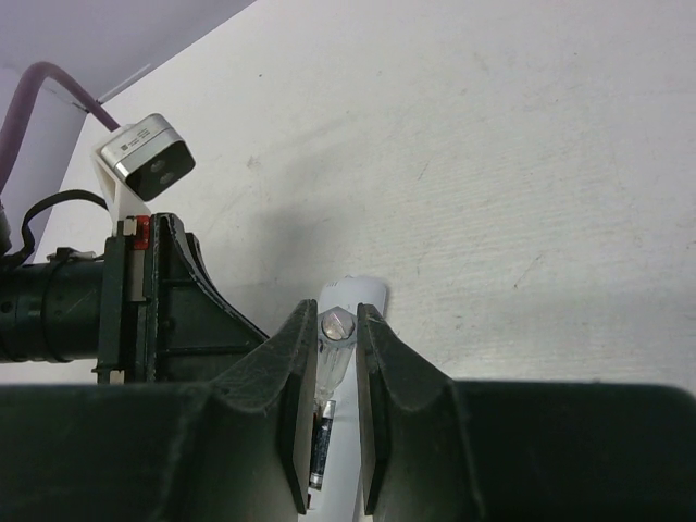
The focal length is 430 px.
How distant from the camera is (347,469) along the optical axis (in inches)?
8.60

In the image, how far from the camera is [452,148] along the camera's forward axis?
27.4 cm

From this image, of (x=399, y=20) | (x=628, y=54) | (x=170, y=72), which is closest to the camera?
(x=628, y=54)

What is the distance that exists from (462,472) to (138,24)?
0.773 metres

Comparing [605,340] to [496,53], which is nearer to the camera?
[605,340]

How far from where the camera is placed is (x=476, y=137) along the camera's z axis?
266 mm

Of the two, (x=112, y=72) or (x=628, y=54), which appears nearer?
(x=628, y=54)

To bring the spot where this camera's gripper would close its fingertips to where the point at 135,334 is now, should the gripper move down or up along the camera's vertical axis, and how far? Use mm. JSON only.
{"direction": "down", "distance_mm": 20}

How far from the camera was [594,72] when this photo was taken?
0.236 metres

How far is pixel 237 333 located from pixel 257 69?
338mm

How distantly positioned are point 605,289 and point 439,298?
81 millimetres

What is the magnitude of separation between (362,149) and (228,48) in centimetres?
31.2

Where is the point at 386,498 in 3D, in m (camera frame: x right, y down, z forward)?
(0.007, 0.039, 0.070)

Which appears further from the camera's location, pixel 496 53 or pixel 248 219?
pixel 248 219

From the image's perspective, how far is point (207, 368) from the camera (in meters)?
0.229

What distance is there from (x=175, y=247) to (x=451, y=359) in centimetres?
15.9

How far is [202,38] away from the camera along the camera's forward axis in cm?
58.5

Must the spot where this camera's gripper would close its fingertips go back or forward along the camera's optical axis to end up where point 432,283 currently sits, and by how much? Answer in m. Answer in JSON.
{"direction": "forward", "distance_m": 0.098}

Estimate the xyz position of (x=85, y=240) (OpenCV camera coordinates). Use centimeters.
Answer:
(-34.6, -2.5, 56.4)

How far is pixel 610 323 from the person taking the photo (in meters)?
0.188

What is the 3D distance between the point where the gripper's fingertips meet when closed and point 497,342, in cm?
10.5

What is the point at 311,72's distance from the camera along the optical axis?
1.309ft

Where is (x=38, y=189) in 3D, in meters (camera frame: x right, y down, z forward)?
(-0.533, -0.121, 0.734)

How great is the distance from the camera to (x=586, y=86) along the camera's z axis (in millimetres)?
236

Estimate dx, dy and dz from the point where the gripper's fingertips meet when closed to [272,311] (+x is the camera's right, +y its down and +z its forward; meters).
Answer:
(-0.051, 0.019, 0.164)

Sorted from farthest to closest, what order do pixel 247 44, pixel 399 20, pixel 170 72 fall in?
1. pixel 170 72
2. pixel 247 44
3. pixel 399 20

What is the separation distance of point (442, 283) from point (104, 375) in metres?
0.180
